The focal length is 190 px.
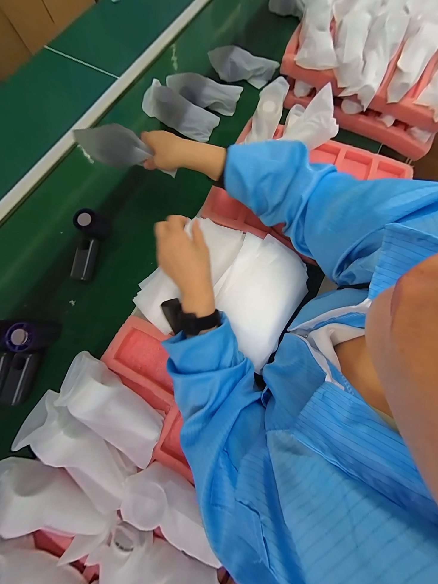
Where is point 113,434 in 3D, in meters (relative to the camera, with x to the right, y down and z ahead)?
(-0.160, 0.216, 0.284)

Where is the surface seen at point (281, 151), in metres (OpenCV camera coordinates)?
(0.108, -0.242, 0.323)

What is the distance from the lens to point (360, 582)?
3.94 inches

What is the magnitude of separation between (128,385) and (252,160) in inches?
17.29

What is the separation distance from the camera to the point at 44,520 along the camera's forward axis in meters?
0.252

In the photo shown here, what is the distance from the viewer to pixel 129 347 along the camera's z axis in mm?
365

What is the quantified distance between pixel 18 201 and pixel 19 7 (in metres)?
1.546

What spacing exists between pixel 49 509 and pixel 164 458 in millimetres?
152

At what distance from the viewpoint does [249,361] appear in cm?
33.7

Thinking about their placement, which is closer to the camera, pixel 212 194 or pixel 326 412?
pixel 326 412

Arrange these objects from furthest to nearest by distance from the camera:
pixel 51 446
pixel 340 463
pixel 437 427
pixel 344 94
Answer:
pixel 344 94
pixel 51 446
pixel 340 463
pixel 437 427

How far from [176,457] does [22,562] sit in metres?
0.212

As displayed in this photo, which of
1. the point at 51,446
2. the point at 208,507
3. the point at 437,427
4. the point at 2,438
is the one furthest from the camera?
the point at 2,438

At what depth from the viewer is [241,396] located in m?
0.258

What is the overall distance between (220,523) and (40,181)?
755 millimetres

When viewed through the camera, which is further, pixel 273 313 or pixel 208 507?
pixel 273 313

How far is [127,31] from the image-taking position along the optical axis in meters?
0.670

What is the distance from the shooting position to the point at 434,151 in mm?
885

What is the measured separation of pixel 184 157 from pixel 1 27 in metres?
2.072

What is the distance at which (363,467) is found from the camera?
13.2 cm

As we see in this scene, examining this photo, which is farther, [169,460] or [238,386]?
[169,460]

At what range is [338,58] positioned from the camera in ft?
1.388

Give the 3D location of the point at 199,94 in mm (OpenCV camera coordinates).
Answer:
(-53, -526, 498)
